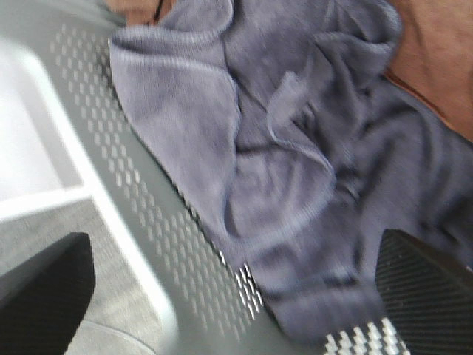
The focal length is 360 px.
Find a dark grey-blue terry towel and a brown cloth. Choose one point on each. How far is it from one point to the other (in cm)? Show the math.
Dark grey-blue terry towel: at (261, 101), depth ≈ 29.7 cm
Brown cloth: at (432, 62), depth ≈ 23.8 cm
Gap across the image ≈ 10.7 cm
Depth gap = 29.7 − 23.8 = 5.9 cm
Straight-line distance = √(gap across the image² + depth gap²) = √(10.7² + 5.9²) = 12.2 cm
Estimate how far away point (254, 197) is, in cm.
28.7
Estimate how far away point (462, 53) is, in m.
0.225
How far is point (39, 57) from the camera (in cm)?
24.9
